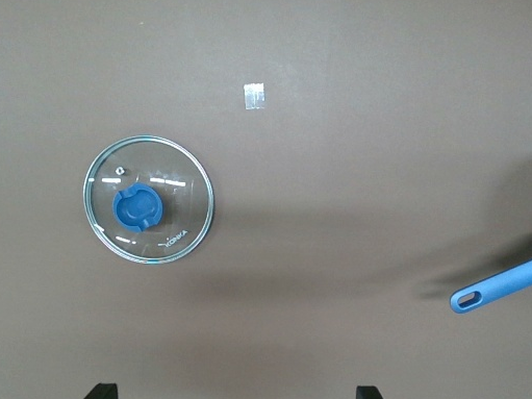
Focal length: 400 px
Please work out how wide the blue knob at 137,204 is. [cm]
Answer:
5.8 cm or so.
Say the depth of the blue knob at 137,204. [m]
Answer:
The blue knob at 137,204 sits about 0.494 m away.
